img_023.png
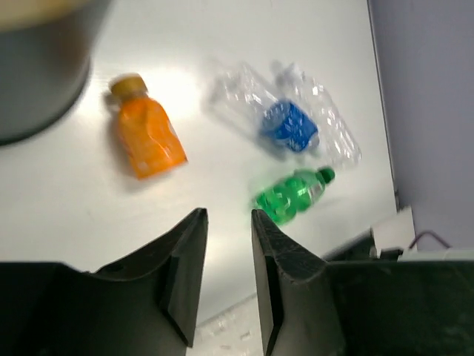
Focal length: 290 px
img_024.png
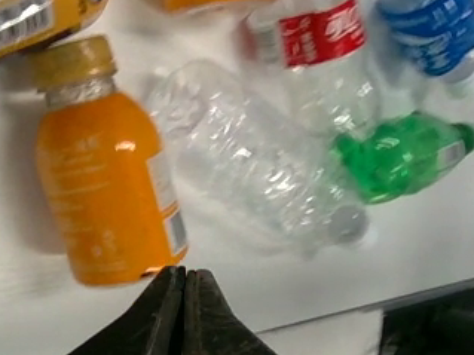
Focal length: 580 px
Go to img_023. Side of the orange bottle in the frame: left.
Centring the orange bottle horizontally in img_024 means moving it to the right.
